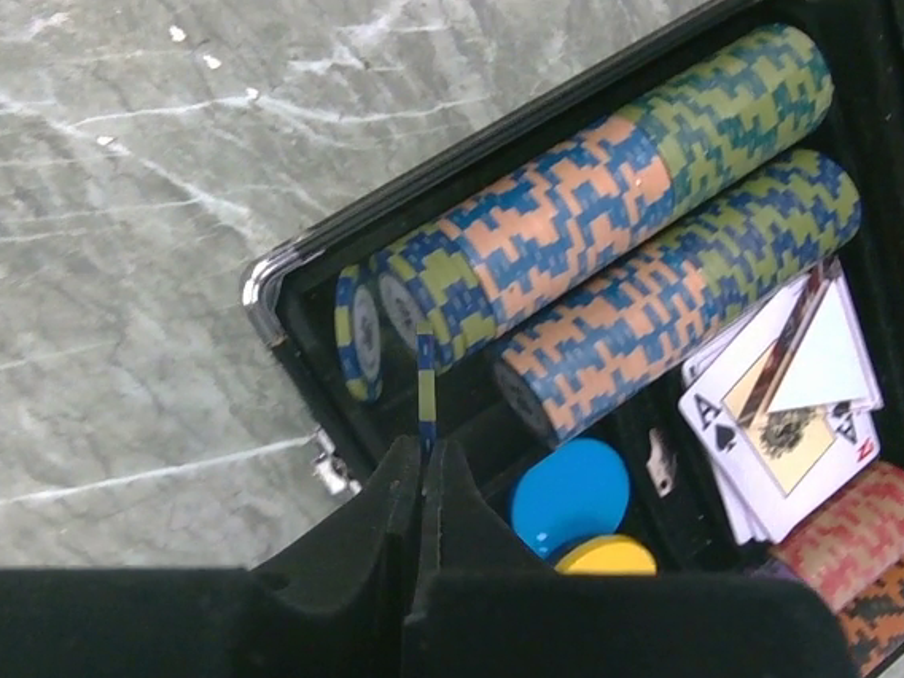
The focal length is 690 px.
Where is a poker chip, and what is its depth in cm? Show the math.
Pixel: (354, 301)
Opposite edges: (358, 266), (358, 400)
Span in pixels = 400 - 266 = 134 px
Real span ≈ 3.7 cm
Depth = focal length · real span / span in pixels = 690 · 3.7 / 134 = 19.1 cm
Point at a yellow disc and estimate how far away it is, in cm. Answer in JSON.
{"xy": [611, 556], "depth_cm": 25.7}
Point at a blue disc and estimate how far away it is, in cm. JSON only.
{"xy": [568, 502], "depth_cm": 25.7}
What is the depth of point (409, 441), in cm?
14.3
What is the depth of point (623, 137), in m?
0.201
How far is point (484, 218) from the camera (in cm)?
19.1
